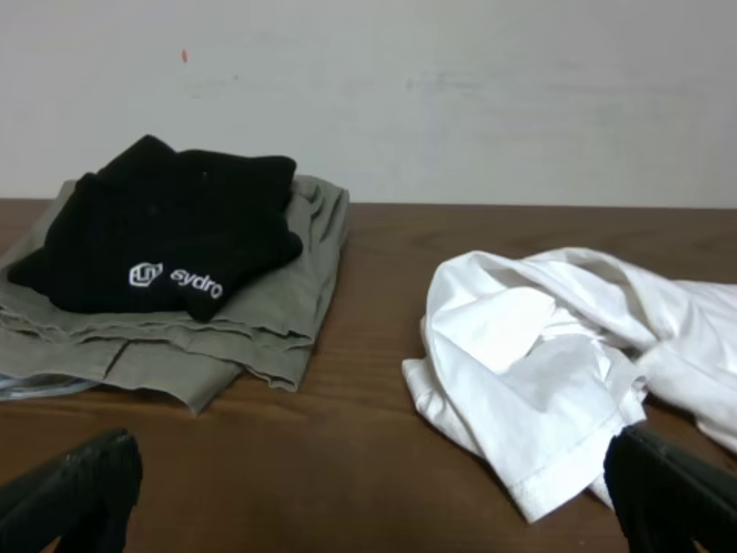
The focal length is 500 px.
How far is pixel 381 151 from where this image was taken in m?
0.588

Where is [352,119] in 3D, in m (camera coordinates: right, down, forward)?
(-0.018, -0.179, 0.568)

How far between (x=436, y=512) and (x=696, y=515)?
0.708ft

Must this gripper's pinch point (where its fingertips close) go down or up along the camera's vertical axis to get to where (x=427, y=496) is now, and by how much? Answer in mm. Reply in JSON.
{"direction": "down", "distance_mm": 88}

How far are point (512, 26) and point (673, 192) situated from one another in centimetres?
29.0

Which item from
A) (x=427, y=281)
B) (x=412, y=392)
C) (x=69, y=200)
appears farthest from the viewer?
(x=427, y=281)

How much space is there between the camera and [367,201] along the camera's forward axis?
0.623 meters

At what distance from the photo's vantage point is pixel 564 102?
553 mm

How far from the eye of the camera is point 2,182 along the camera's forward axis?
0.614 meters

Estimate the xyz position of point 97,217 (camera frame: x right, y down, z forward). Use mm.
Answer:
(-203, -45, 377)

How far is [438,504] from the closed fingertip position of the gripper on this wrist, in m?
0.200

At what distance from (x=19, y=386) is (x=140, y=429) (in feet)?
0.301

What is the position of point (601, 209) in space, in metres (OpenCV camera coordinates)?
(0.290, -0.083, 0.613)

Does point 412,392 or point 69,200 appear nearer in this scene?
point 412,392

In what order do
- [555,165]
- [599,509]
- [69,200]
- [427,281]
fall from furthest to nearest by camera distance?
[555,165], [427,281], [69,200], [599,509]

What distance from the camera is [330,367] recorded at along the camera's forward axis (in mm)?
364

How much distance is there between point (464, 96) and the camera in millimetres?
552

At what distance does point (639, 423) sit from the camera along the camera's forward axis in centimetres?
31.7

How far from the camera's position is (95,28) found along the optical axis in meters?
0.522

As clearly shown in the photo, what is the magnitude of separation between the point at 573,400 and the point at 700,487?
230 millimetres

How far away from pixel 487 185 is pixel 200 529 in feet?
1.593

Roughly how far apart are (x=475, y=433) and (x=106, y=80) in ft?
1.758

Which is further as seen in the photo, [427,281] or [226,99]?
[226,99]

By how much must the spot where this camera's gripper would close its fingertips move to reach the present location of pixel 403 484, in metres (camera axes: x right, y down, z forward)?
(0.019, 0.083, 0.185)

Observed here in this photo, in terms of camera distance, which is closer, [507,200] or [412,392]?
[412,392]

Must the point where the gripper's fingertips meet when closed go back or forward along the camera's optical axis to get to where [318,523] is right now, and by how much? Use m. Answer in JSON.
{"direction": "forward", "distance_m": 0.165}

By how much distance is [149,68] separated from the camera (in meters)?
0.542
